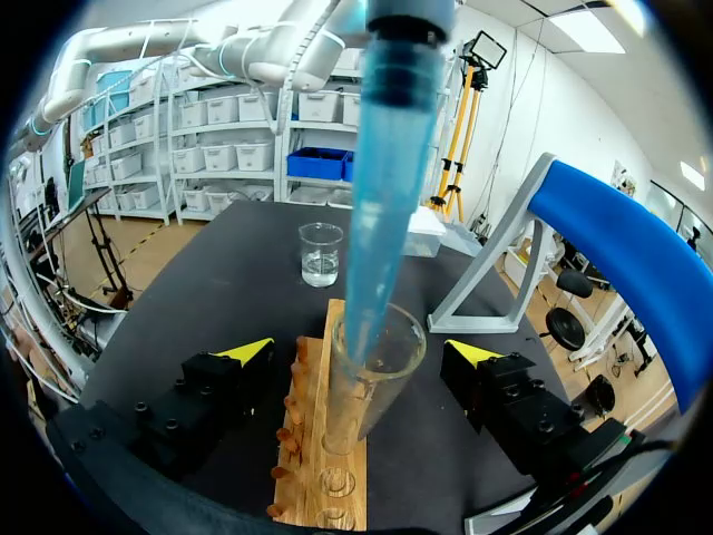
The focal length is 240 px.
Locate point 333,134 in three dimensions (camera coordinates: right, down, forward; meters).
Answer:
(-0.257, -1.166, 1.941)

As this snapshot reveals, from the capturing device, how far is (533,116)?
168.6 cm

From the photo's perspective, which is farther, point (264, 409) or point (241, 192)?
point (241, 192)

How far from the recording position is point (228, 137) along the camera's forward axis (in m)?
1.81

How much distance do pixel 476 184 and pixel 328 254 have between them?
2.38 metres

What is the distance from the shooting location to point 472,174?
2126mm

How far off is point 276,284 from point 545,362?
1.509 feet

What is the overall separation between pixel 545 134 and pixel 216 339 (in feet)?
10.39

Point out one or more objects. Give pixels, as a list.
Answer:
- glass test tube (372, 379)
- rack (306, 446)

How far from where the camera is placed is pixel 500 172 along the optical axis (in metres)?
2.10

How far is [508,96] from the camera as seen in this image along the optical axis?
1602mm

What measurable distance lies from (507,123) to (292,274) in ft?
8.26

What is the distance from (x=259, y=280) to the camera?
35.7cm

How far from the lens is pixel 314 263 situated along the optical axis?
33.5 cm

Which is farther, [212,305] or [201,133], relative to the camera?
[201,133]

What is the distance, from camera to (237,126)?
1415 millimetres

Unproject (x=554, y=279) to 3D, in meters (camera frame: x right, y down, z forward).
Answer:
(1.854, 0.178, 1.694)

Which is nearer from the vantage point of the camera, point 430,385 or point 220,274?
point 430,385
